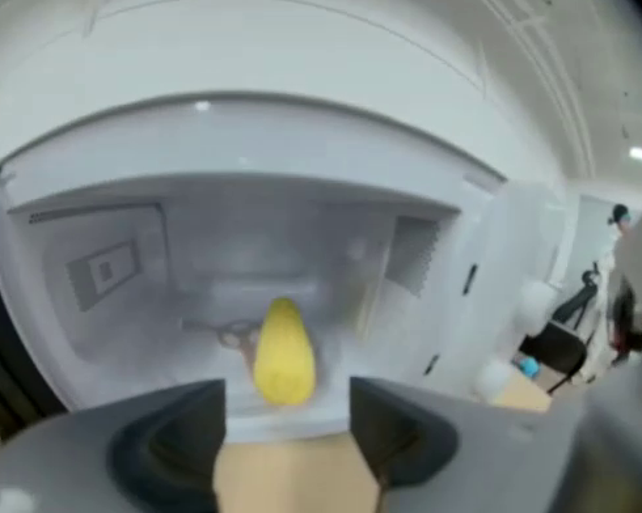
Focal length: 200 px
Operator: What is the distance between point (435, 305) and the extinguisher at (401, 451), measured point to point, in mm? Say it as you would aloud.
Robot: Extinguisher not visible
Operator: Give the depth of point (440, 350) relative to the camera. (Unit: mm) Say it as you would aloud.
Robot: One hundred forty-nine millimetres
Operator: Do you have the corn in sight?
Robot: Yes
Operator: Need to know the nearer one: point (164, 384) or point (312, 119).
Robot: Point (312, 119)
